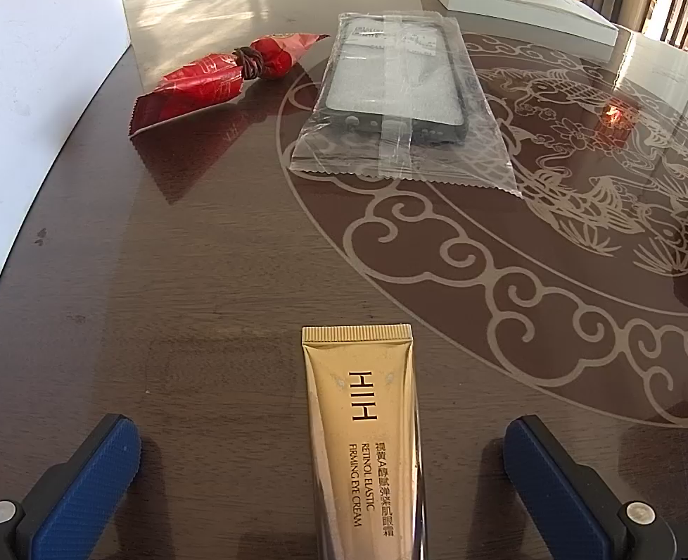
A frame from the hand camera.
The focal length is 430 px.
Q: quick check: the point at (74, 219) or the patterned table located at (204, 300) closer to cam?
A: the patterned table located at (204, 300)
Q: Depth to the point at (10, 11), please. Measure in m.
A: about 0.13 metres
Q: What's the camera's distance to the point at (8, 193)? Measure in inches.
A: about 6 inches
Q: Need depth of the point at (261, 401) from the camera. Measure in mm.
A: about 122 millimetres
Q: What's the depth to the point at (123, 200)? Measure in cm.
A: about 17 centimetres
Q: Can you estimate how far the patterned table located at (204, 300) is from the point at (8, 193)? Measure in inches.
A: about 4 inches
